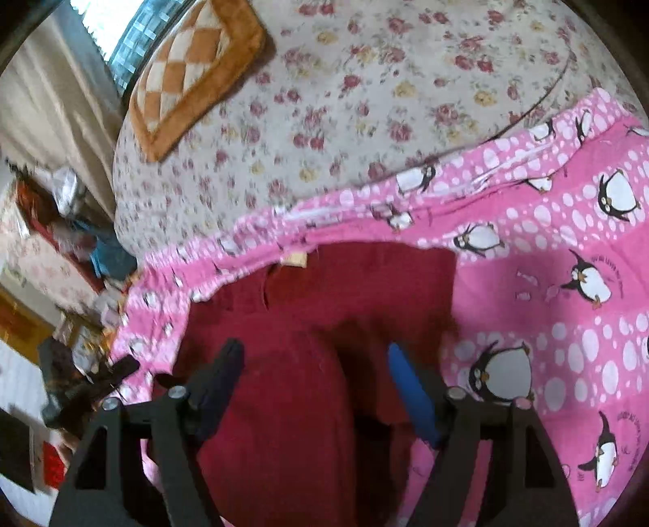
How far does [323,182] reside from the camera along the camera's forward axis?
1.024 feet

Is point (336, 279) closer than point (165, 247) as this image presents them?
Yes

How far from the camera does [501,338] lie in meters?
0.138

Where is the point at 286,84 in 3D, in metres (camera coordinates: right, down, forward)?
(-0.040, -0.287, 0.287)

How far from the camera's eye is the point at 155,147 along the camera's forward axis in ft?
1.342

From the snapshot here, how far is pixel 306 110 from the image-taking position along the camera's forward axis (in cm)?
30.2

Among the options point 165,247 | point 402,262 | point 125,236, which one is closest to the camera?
point 402,262

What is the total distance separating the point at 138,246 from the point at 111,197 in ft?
0.932

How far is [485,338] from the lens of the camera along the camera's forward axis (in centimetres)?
14.7

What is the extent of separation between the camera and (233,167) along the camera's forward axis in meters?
0.389

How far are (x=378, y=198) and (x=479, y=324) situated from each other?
0.596 ft

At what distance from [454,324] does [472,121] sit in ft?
0.729

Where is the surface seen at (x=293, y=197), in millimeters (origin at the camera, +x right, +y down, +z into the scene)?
(-28, -113, 341)

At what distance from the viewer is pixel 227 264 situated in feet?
1.512

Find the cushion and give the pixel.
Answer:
[190,68]

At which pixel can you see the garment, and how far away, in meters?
[324, 292], 0.275 meters

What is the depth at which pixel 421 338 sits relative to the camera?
0.179 meters

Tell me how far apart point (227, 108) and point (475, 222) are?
0.406m

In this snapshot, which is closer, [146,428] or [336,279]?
[146,428]
